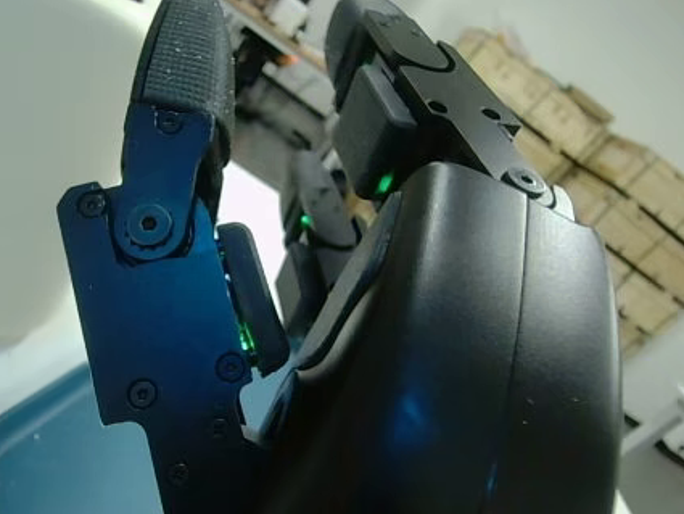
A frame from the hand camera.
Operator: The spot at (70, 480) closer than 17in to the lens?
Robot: Yes.
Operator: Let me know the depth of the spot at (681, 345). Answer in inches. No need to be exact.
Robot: Seen from the camera, the spot at (681, 345) lies at a depth of 130in.
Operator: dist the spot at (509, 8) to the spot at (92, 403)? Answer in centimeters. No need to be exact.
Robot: As the crow flies, the spot at (509, 8) to the spot at (92, 403) is 381cm.
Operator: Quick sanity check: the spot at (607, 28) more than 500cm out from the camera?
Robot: No.
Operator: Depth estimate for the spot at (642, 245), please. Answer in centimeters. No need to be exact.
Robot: Measured from the camera, the spot at (642, 245) is 315cm away.
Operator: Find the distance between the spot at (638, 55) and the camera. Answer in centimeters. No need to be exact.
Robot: The spot at (638, 55) sits 331cm from the camera.
